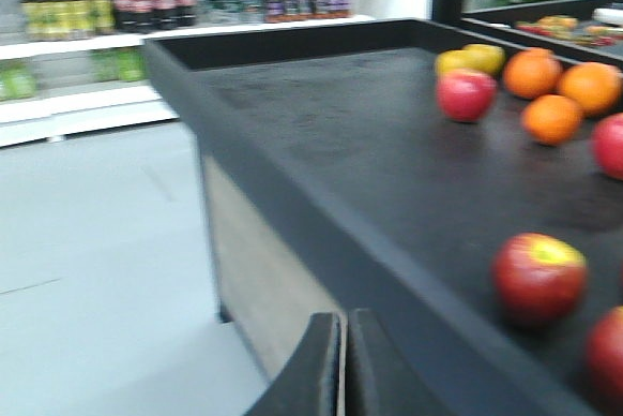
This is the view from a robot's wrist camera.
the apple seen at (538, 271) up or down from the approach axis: Down.
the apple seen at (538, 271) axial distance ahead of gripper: 30.2 cm.
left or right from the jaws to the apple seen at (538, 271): Right.
